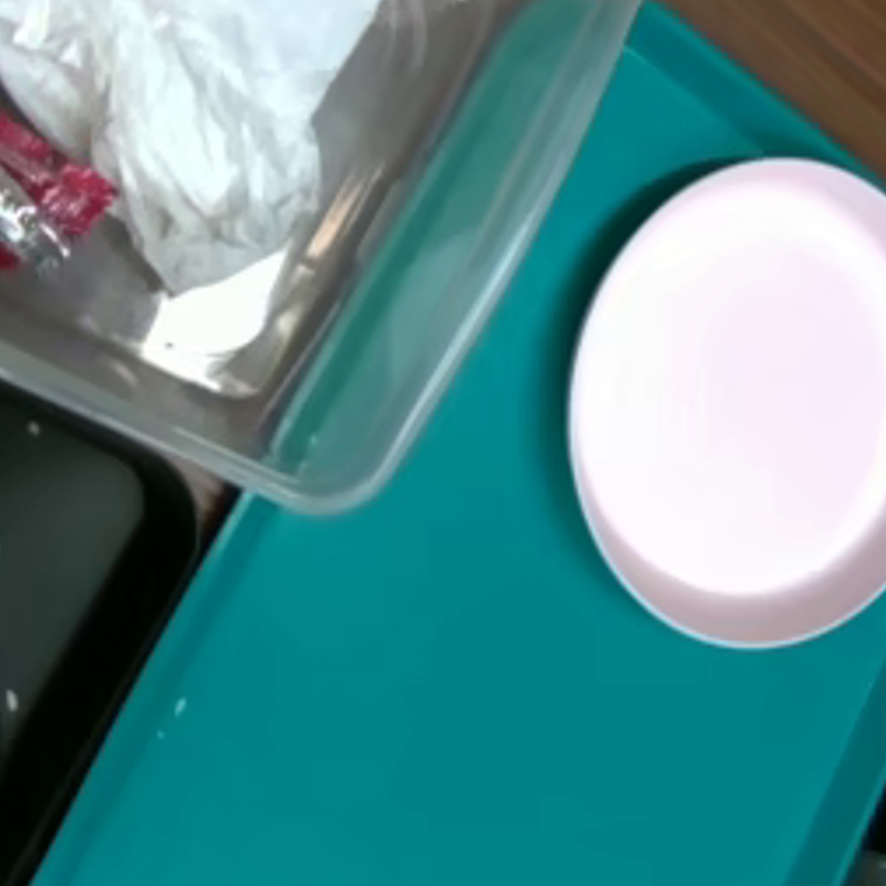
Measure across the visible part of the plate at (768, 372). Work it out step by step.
Actual size ≈ 18.8 cm
Edges: (768, 162), (768, 646)
Size in the image = 646 - 162 = 484 px
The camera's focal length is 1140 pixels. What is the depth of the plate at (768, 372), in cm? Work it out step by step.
Depth = focal length × actual size / size in the image = 1140 × 18.8 / 484 = 44.3 cm
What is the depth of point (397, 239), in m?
0.368
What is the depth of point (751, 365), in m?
0.445
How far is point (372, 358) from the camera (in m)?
0.331
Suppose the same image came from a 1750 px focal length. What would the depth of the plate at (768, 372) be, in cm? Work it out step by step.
Depth = focal length × actual size / size in the image = 1750 × 18.8 / 484 = 68.0 cm
